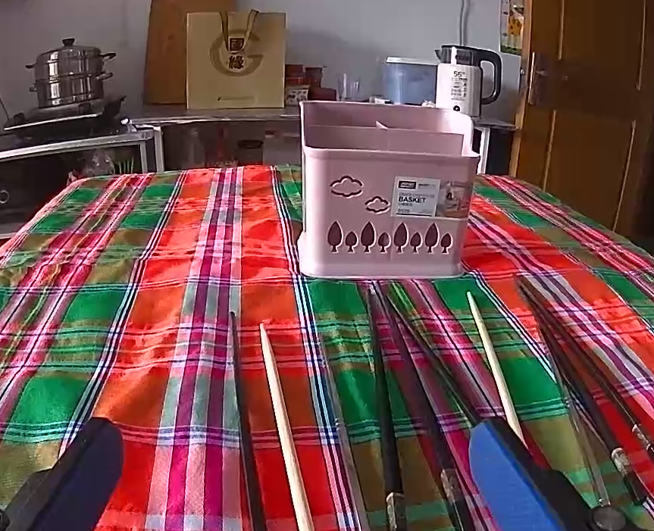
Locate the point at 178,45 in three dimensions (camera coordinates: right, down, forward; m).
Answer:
(-0.519, -0.797, 1.479)

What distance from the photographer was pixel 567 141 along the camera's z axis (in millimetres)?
1488

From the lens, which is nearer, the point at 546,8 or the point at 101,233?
the point at 101,233

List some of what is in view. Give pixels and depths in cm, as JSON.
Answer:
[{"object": "pink basket", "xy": [388, 210], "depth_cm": 37.9}, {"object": "black stick", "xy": [251, 467], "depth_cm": 20.7}, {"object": "table", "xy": [62, 308], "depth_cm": 32.4}, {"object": "pale stick", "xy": [291, 460], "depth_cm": 21.1}, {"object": "chopsticks", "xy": [384, 414], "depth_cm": 24.4}]

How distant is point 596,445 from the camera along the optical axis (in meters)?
0.22

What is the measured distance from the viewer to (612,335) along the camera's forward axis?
1.066ft

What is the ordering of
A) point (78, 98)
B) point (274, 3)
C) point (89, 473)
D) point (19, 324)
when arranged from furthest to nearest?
1. point (274, 3)
2. point (78, 98)
3. point (19, 324)
4. point (89, 473)

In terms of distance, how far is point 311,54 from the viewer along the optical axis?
1625 mm

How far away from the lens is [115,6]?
1399 millimetres

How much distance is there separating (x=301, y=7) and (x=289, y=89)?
1.211ft

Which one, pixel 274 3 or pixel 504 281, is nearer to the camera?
pixel 504 281

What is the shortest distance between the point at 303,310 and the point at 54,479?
272 millimetres

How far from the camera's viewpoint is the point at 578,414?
0.806ft

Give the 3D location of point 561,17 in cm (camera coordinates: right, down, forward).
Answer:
(80.4, -84.9, 127.8)

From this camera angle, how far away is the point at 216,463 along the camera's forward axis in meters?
0.21

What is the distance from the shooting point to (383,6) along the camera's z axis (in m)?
1.59

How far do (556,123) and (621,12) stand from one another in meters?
0.59

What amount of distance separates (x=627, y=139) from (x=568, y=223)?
1438mm
